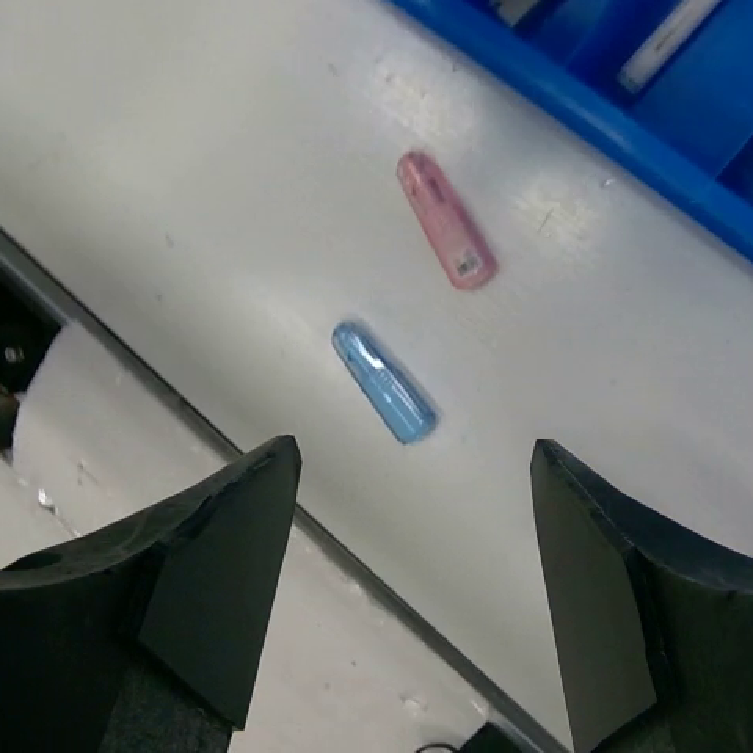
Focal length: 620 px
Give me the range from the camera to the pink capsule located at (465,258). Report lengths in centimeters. Approximately 34.7 centimeters.
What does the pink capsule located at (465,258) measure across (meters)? Around 0.025 meters across.
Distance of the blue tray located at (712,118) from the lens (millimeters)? 306 millimeters, roughly.
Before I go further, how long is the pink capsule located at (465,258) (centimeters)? Estimated 8.8 centimeters.
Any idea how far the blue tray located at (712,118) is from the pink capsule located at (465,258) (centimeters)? Somewhere around 14.4 centimeters.
